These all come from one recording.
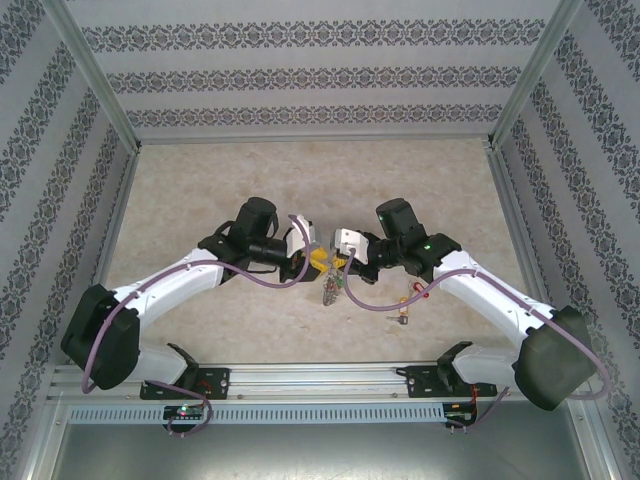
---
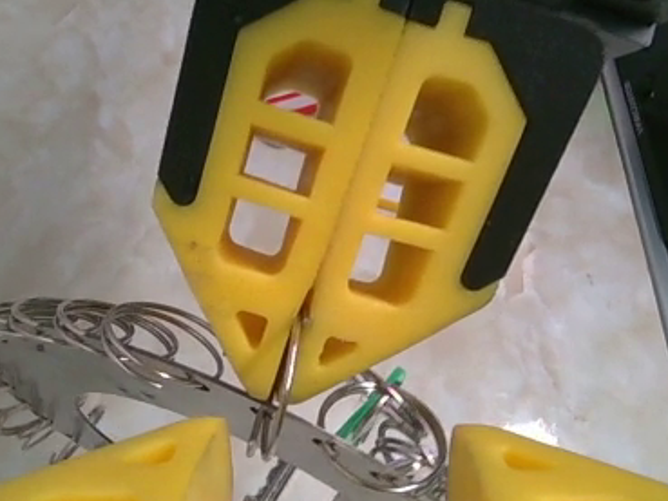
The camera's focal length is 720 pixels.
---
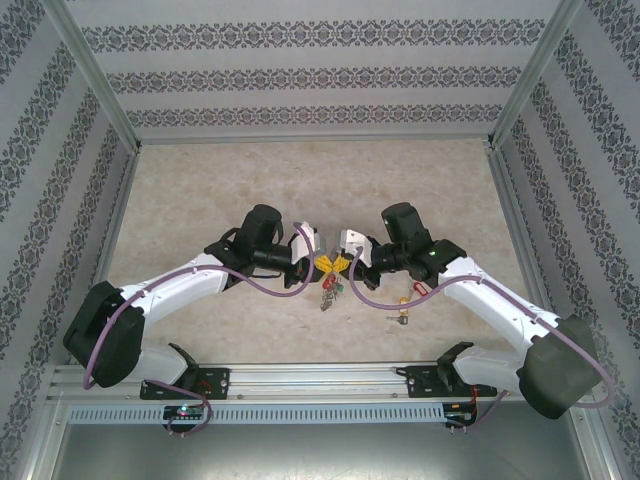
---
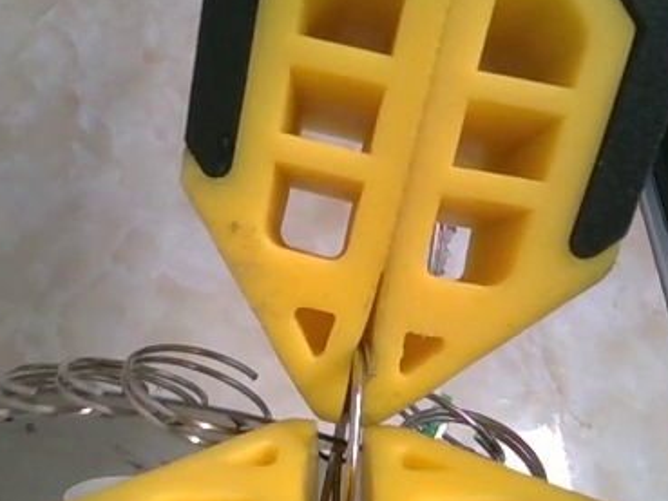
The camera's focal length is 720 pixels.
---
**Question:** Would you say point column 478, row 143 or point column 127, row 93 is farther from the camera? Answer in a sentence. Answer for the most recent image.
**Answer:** Of point column 478, row 143 and point column 127, row 93, the one farther from the camera is point column 127, row 93.

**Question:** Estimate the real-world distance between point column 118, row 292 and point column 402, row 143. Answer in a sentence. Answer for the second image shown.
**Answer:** Point column 402, row 143 lies at a distance from point column 118, row 292 of about 23.6 cm.

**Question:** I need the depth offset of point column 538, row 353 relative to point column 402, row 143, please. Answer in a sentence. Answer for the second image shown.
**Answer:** Relative to the camera, point column 538, row 353 is deeper than point column 402, row 143 by 22.0 cm.

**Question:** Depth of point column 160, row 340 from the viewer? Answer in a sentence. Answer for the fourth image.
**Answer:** The image puts point column 160, row 340 at a depth of 28.3 cm.

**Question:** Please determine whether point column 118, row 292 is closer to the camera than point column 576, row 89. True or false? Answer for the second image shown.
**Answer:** false

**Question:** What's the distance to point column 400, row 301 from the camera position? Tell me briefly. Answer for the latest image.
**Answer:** The scene depth at point column 400, row 301 is 8.7 cm.

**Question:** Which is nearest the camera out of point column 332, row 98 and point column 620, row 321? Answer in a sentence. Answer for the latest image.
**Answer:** Of point column 332, row 98 and point column 620, row 321, the camera is closer to point column 332, row 98.

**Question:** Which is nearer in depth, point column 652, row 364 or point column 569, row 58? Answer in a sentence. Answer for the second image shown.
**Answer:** Between point column 652, row 364 and point column 569, row 58, the one closer to the camera is point column 569, row 58.

